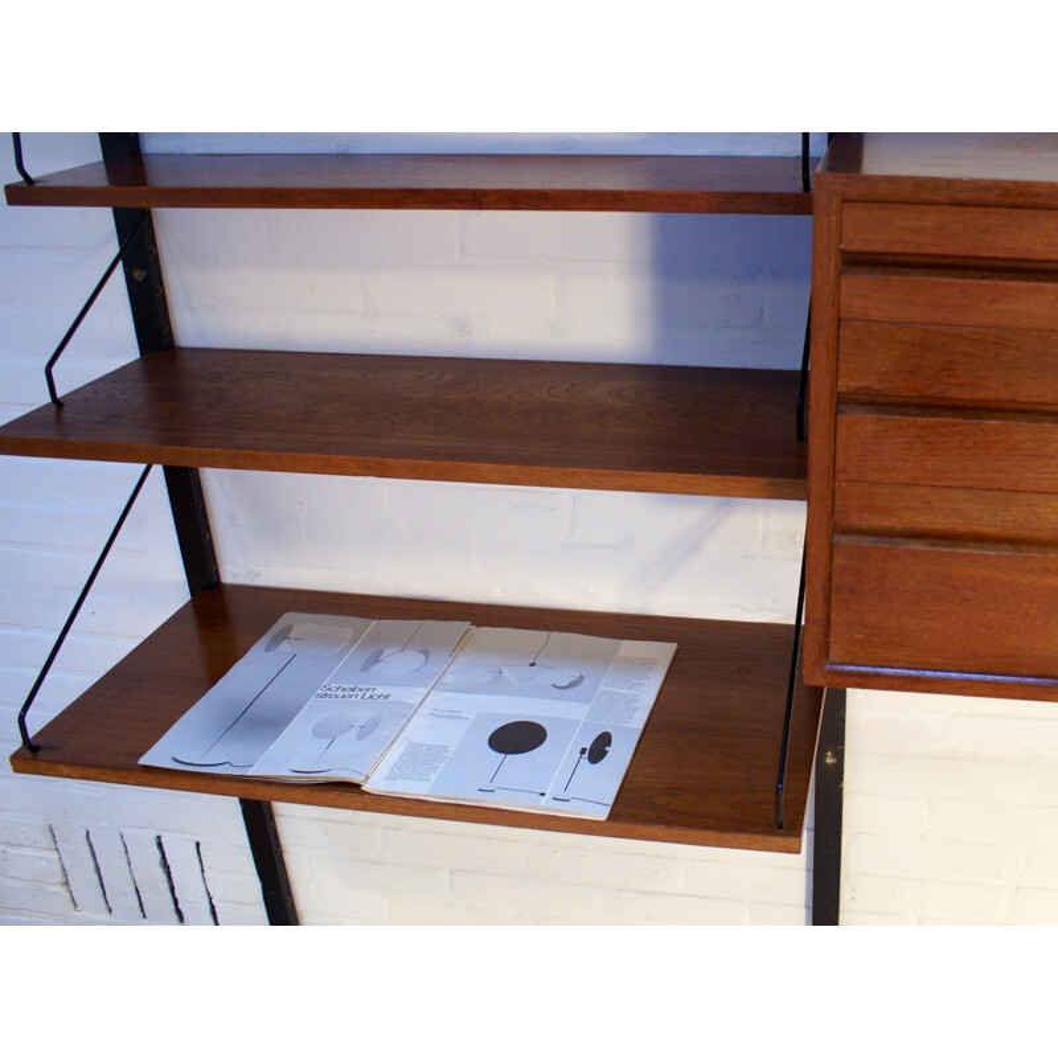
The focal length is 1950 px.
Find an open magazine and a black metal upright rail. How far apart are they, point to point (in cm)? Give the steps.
Open magazine: pixel (430, 713), depth ~ 193.0 cm
Black metal upright rail: pixel (185, 489), depth ~ 210.1 cm
Difference in the image plane ~ 35.4 cm
Depth difference = 210.1 - 193.0 = 17.1 cm
Distance = sqrt(difference in the image plane**2 + depth difference**2) = sqrt(35.4**2 + 17.1**2) = 39.3 cm
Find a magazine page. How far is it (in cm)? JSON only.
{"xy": [291, 687], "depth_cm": 197.6}
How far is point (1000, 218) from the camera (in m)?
1.534
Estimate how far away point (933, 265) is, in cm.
156.4
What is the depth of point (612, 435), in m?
1.786
